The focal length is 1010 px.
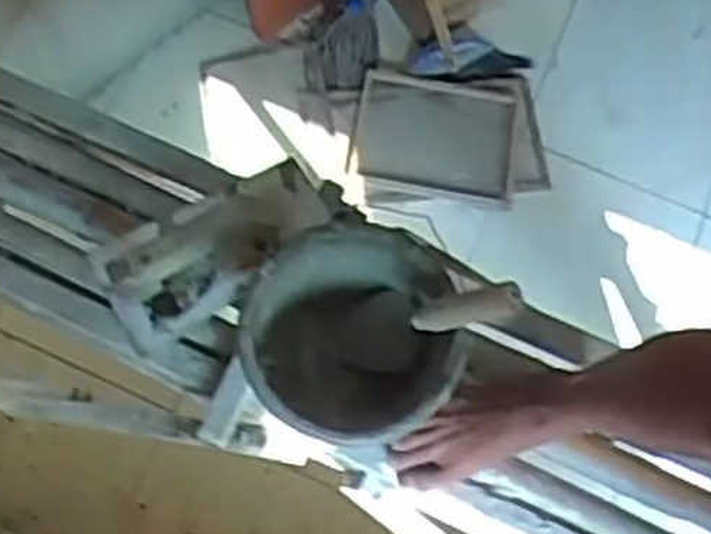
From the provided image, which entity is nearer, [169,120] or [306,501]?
[306,501]

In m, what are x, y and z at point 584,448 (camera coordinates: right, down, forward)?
(0.262, 0.207, 1.195)

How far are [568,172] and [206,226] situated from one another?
1.507 meters

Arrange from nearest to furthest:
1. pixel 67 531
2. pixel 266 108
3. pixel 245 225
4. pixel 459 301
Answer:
pixel 459 301 → pixel 245 225 → pixel 67 531 → pixel 266 108

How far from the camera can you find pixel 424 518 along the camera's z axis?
1.218 metres

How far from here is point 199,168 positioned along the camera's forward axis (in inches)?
47.39

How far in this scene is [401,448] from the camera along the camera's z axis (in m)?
1.148

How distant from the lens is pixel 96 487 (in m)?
2.060

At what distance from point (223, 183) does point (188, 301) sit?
149 millimetres

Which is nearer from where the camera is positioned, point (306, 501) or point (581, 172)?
point (306, 501)

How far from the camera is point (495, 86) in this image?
2433 millimetres

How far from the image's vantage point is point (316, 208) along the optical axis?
1.206 meters

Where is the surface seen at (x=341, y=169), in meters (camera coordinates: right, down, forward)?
(-0.034, -0.230, 2.366)

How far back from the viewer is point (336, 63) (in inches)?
91.66

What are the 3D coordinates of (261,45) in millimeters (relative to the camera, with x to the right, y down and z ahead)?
(-224, -527, 2355)

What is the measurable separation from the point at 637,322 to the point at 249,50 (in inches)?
43.39

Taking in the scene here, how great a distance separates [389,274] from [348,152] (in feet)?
4.147

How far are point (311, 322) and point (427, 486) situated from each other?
229 mm

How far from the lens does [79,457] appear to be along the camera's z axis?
2043mm

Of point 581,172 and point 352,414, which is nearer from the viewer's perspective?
point 352,414

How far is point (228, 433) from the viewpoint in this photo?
116.6 centimetres

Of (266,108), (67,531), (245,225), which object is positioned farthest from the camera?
(266,108)

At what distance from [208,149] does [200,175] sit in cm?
123.7
